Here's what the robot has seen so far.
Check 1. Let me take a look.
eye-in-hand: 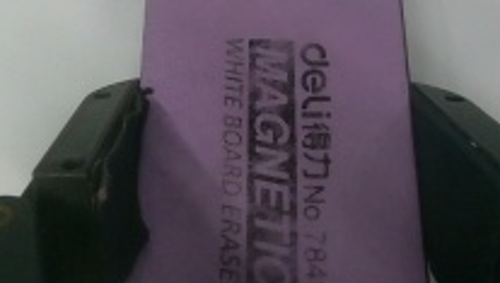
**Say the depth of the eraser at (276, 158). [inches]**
3.3 inches

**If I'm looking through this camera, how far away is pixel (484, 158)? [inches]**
2.9 inches

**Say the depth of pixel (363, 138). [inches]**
3.3 inches

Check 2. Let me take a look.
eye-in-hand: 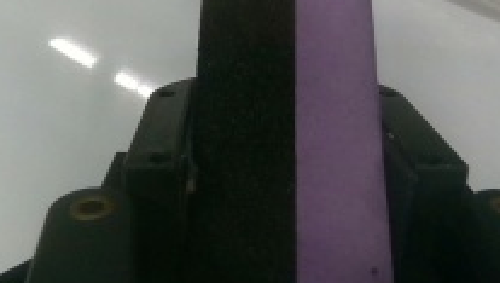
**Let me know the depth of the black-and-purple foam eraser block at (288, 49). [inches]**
3.4 inches

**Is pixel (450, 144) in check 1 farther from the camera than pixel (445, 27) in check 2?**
no

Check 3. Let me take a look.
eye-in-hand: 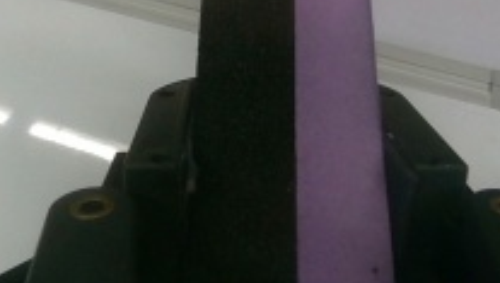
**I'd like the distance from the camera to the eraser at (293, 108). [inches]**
3.3 inches

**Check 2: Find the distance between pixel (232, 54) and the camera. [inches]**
3.4 inches

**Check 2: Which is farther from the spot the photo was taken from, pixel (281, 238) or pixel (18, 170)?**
pixel (18, 170)

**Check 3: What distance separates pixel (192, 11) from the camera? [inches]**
8.3 inches

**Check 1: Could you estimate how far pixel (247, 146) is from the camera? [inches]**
3.3 inches

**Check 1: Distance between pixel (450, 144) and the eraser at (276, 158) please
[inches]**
1.0 inches

